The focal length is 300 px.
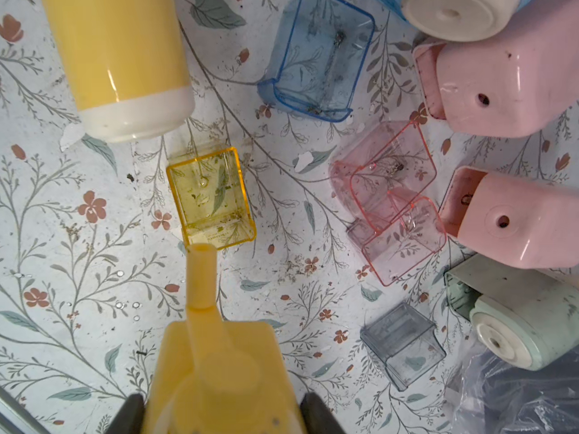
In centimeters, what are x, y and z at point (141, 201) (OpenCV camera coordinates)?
(-10.2, -1.0, 19.3)

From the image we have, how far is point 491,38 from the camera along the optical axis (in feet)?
0.60

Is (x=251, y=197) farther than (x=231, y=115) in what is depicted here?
Yes

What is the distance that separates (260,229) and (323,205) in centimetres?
5.4

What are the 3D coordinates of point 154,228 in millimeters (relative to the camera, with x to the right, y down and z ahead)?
(-98, 7, 203)

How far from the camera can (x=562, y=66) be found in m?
0.18

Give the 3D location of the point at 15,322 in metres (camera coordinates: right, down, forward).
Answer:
(-0.198, 0.071, 0.183)

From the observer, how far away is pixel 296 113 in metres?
0.22

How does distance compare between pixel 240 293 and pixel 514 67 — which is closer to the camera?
pixel 514 67

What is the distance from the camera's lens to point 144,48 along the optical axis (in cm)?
9.8

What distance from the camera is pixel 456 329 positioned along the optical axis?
384mm

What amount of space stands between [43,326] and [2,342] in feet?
0.10

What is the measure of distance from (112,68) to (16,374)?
0.803ft

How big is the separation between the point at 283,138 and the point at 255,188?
0.127 feet

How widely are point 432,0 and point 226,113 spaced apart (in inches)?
4.63

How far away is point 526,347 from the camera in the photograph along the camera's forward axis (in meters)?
0.27

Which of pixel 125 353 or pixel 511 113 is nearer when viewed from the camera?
pixel 511 113

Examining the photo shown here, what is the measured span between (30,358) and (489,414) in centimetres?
44.8

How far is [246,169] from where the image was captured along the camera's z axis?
216mm

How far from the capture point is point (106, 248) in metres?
0.19

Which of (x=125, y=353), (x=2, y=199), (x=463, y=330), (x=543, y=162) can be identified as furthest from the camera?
(x=463, y=330)

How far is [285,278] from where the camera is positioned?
264mm

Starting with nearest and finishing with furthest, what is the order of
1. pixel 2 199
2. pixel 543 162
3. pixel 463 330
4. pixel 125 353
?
pixel 2 199, pixel 125 353, pixel 543 162, pixel 463 330
